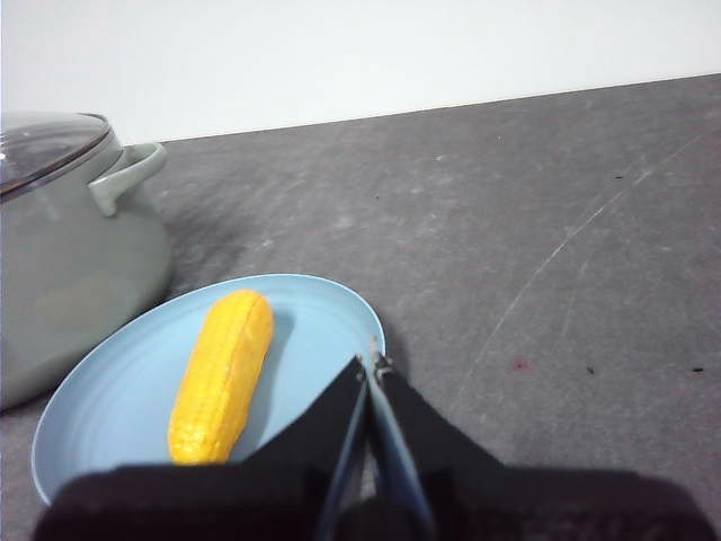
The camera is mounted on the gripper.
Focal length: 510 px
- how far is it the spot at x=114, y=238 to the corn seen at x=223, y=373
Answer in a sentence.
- They're about 5.5 inches apart.
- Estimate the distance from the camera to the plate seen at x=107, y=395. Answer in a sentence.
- That's 12.5 inches.
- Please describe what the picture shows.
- A dark gripper is positioned in front of a light blue plate holding a yellow ear of corn, beside a grey-green pot with a glass lid on a dark, scratched surface.
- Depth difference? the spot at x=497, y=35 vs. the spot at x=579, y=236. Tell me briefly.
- 10.8 inches, approximately.
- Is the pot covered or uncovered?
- Covered.
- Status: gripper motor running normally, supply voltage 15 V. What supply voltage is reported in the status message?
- 15 V
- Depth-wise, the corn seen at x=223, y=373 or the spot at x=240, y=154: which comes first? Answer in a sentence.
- The nearer one is the corn seen at x=223, y=373.
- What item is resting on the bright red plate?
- The plate is light blue; it holds corn.
